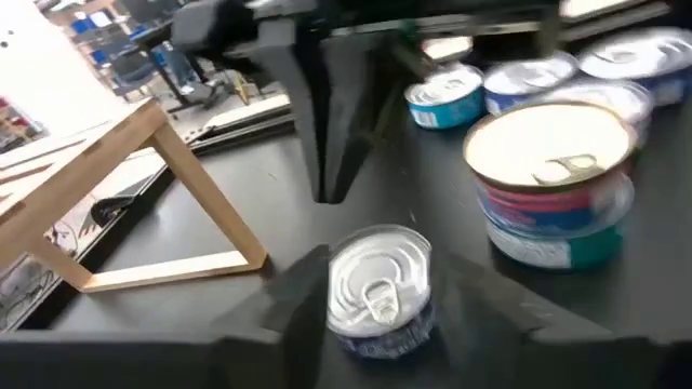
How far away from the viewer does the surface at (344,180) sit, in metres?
0.169
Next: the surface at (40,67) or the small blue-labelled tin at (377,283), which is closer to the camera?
small blue-labelled tin at (377,283)
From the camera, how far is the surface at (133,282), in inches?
14.7
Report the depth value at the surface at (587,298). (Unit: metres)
0.197
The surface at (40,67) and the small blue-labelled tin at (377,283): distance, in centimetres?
589.4
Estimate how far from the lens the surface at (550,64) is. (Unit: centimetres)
34.7
